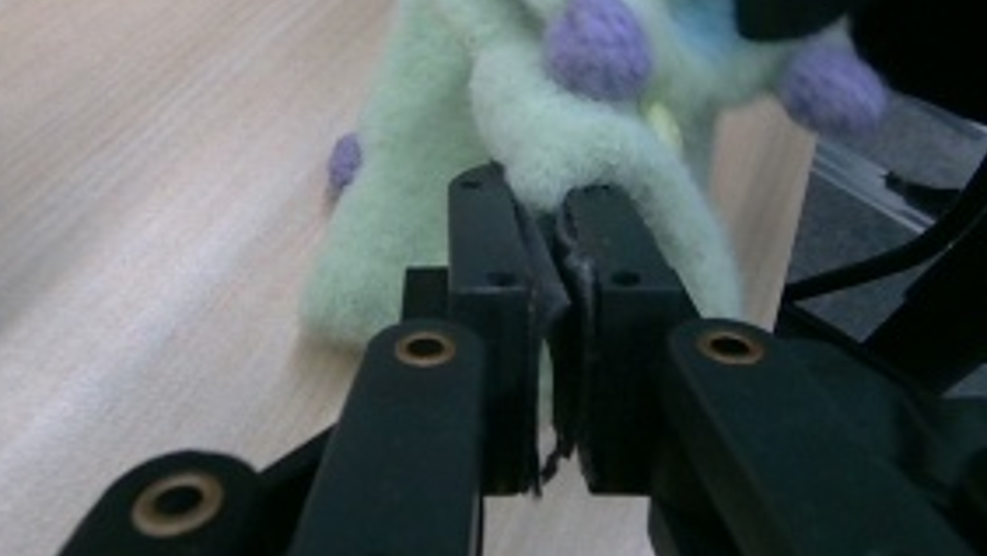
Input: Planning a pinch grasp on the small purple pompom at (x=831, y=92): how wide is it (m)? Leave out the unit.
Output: 0.015
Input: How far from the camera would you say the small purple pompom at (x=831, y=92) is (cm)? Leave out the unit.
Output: 11.7
